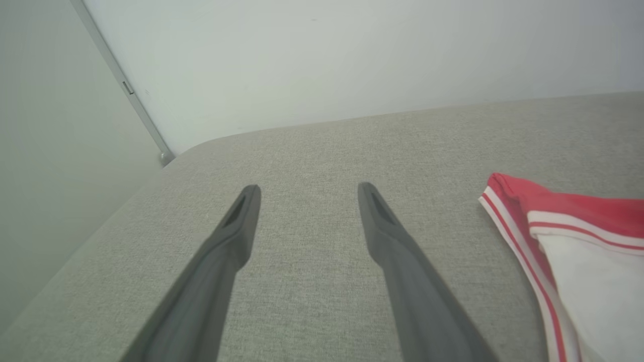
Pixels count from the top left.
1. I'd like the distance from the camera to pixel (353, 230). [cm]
22.6
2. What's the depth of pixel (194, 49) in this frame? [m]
0.620
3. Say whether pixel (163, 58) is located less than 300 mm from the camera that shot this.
No
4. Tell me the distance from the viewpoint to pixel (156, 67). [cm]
66.3
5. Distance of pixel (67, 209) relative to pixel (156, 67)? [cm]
41.8
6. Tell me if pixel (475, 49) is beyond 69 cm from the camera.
No
